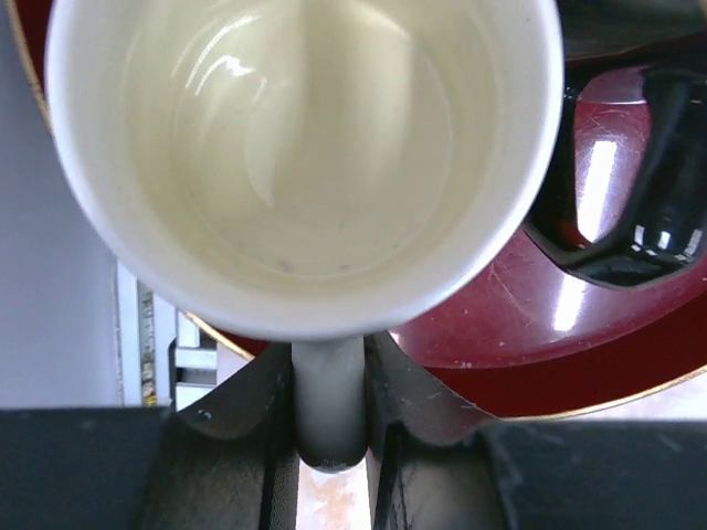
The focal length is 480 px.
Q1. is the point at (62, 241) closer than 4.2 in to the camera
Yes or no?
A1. No

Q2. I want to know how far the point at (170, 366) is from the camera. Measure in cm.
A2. 21.8 cm

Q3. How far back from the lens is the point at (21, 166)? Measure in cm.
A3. 15.0 cm

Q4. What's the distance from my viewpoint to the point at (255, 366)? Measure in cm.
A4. 10.1 cm

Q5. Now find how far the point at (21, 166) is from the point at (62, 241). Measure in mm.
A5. 35 mm

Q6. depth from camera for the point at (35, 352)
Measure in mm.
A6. 167 mm

